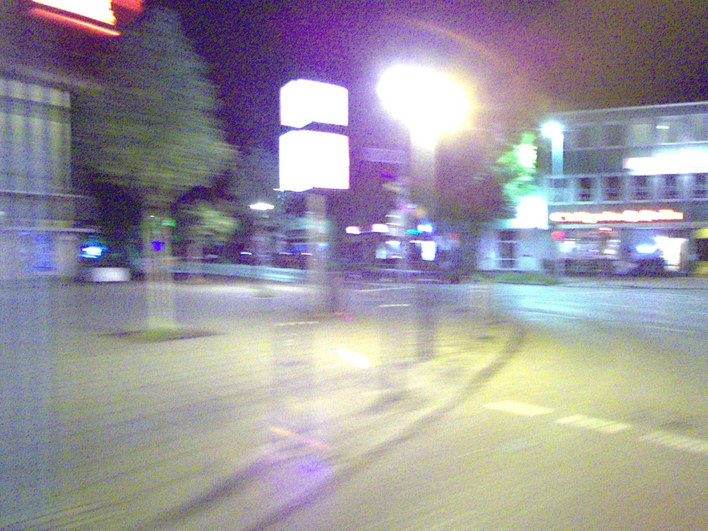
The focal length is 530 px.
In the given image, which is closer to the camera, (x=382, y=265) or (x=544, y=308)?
(x=544, y=308)

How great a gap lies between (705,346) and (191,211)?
66.1 feet

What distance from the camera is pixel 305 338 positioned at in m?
8.81

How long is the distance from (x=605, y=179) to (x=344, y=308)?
26177mm

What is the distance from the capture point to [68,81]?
292 centimetres

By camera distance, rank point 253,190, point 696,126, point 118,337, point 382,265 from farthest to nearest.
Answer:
point 382,265 → point 696,126 → point 253,190 → point 118,337

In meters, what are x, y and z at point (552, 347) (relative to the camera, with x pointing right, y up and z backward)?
(3.21, -1.28, -8.59)

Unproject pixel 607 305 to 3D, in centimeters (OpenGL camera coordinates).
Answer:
(752, -114, -1569)

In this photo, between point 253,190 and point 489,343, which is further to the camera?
point 253,190

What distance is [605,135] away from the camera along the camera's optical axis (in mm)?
32861

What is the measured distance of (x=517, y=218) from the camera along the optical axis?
119ft

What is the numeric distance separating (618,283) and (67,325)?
81.4 feet

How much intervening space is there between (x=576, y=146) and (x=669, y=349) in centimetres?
2756

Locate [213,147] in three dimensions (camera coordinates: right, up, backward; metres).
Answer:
(-2.46, 2.00, -9.37)

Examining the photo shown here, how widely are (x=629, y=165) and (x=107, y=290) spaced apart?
29805 millimetres

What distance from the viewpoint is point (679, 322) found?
12.1 meters

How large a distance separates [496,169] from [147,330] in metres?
23.5

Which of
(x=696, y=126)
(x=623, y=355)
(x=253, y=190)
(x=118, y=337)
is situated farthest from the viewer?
(x=696, y=126)

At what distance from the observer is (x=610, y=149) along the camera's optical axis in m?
32.8

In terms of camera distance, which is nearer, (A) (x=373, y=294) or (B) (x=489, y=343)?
(B) (x=489, y=343)

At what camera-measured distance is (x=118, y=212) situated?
122 ft

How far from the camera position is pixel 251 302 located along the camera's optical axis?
50.2 feet

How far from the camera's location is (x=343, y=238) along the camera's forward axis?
54672mm
